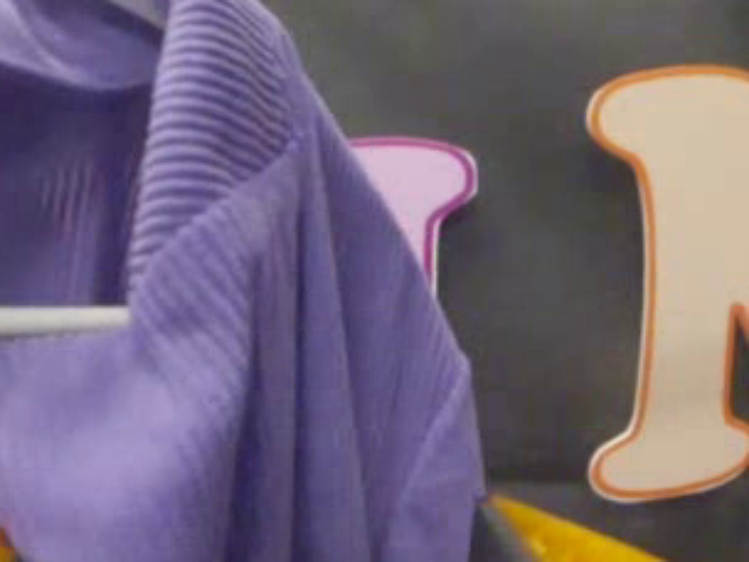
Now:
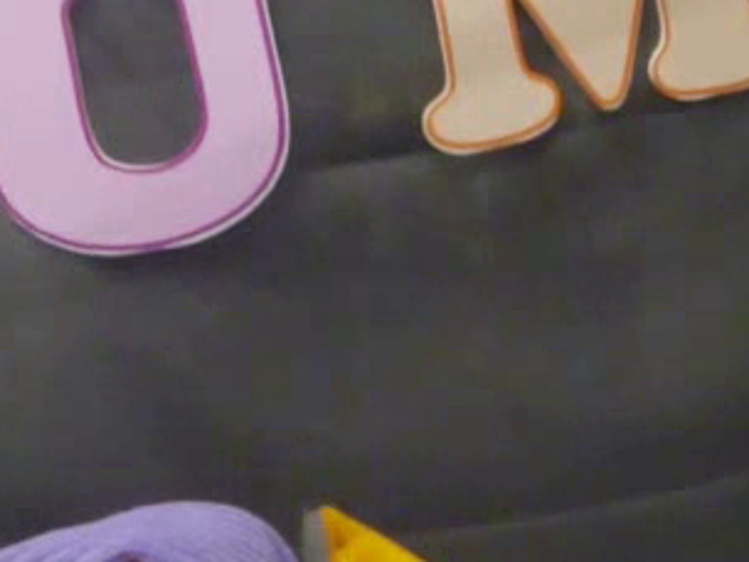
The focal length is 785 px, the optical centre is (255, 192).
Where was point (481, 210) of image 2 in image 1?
out of view
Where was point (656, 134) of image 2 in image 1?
out of view
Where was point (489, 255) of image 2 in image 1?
out of view
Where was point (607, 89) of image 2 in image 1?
out of view
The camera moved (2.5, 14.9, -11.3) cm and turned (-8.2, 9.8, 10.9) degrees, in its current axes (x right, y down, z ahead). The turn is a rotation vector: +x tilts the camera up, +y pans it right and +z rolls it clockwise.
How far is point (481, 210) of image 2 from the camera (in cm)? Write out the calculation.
Match in image 1: out of view, so can't triangulate
Depth ≈ 59.0 cm
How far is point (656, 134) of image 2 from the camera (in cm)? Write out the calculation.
Match in image 1: out of view, so can't triangulate
Depth ≈ 57.9 cm
